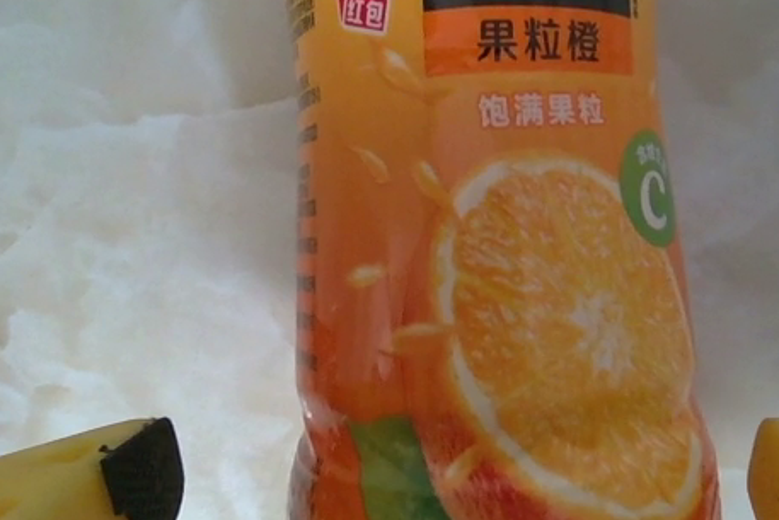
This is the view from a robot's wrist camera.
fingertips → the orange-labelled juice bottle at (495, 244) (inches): 1.3
